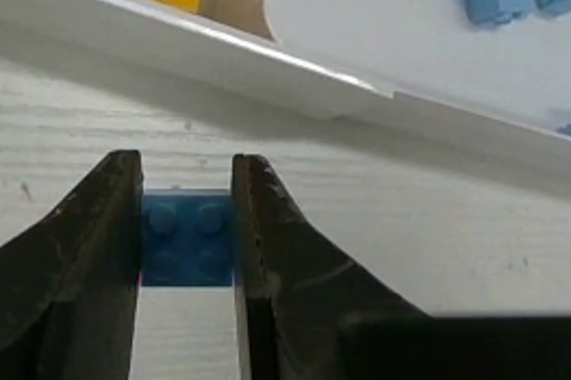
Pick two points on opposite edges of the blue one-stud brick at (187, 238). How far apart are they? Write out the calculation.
Physical size: about 1.5 cm
Edge pixels: (187, 192), (187, 285)
Size in the image = 285 - 192 = 93 px
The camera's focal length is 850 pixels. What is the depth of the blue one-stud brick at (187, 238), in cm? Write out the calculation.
Distance = focal length * physical size / size in the image = 850 * 1.5 / 93 = 13.7 cm
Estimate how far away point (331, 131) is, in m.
0.272
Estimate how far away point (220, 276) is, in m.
0.139
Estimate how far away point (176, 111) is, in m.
0.253
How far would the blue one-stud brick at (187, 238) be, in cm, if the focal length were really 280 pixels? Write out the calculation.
Distance = focal length * physical size / size in the image = 280 * 1.5 / 93 = 4.5 cm
